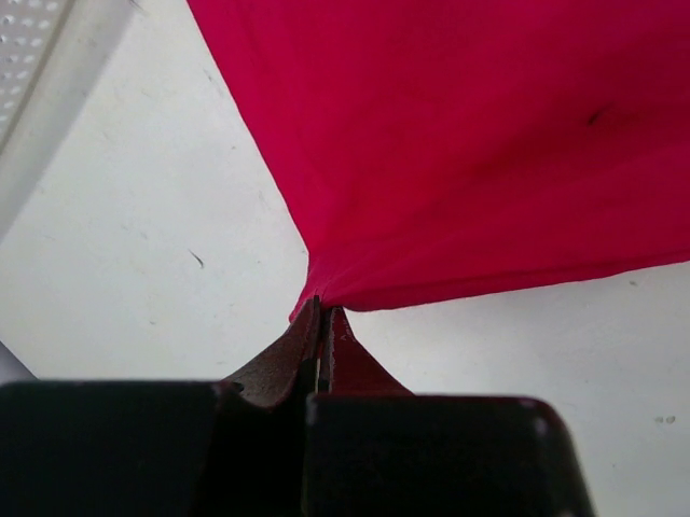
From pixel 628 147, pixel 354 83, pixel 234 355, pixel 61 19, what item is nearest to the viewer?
pixel 628 147

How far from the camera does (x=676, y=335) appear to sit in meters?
0.207

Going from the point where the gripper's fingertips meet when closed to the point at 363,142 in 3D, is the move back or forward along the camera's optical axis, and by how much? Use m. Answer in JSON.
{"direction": "forward", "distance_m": 0.058}

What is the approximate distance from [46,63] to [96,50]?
0.120 ft

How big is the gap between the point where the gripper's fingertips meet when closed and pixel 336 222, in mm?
84

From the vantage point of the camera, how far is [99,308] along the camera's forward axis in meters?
0.308

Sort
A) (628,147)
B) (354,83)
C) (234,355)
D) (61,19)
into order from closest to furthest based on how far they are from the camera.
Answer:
(628,147) < (354,83) < (61,19) < (234,355)

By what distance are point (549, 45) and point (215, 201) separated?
186 millimetres

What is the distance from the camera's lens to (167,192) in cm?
25.5

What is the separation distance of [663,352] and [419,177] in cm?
15.3

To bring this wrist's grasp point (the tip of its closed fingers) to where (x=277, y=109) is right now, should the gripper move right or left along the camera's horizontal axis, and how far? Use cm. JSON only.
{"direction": "left", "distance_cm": 2.8}

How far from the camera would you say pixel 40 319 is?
1.086ft

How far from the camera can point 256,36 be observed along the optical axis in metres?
0.205

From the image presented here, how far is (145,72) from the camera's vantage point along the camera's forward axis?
0.230 meters

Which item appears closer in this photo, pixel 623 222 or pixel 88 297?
pixel 623 222

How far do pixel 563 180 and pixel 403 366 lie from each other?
0.451 feet

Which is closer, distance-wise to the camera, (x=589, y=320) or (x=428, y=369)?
(x=589, y=320)

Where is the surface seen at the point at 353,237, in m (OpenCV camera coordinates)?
(0.005, -0.013, 0.222)

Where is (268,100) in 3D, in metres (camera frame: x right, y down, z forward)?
(-0.038, -0.082, 0.215)

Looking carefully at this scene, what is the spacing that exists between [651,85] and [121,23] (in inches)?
10.09

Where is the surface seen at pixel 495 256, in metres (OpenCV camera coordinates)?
(0.070, -0.002, 0.194)

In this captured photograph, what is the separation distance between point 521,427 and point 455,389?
0.236 meters

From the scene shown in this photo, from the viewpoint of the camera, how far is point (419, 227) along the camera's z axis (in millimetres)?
202

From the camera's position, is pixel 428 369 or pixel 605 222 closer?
pixel 605 222

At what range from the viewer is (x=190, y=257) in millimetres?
269

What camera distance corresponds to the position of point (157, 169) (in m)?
0.251

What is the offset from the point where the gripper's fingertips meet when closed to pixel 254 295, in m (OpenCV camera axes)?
(-0.050, 0.004, 0.117)
